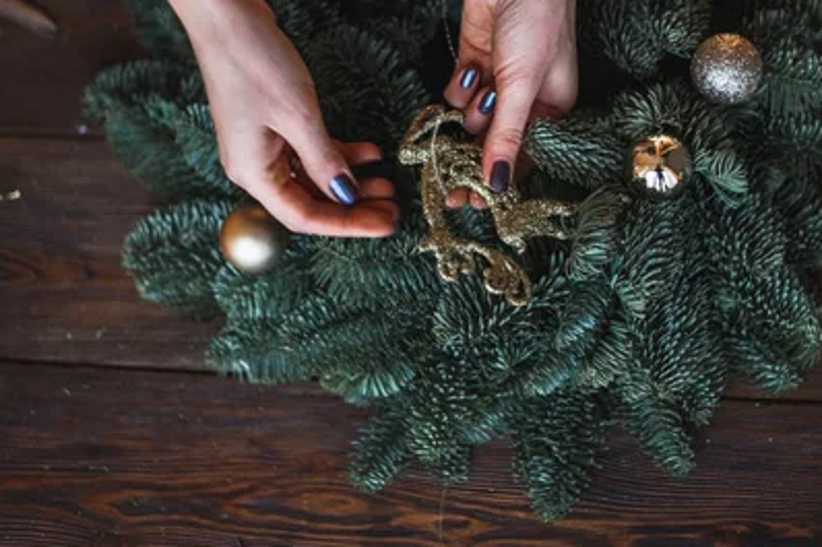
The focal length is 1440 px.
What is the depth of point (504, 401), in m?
0.804
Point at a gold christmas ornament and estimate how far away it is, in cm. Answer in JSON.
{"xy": [502, 207], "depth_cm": 76.1}
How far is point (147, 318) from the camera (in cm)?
89.8
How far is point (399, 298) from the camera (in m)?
0.796
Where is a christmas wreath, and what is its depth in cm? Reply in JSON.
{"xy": [614, 172], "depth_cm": 76.4}
